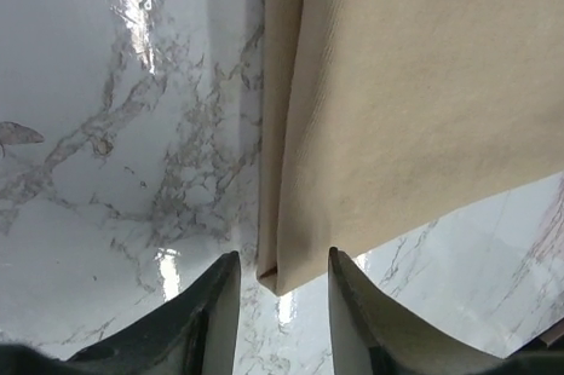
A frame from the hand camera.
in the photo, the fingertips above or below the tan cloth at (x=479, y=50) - below
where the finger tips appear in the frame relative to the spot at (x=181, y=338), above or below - above
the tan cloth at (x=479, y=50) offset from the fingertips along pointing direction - 0.052 m
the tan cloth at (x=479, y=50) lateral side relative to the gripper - right
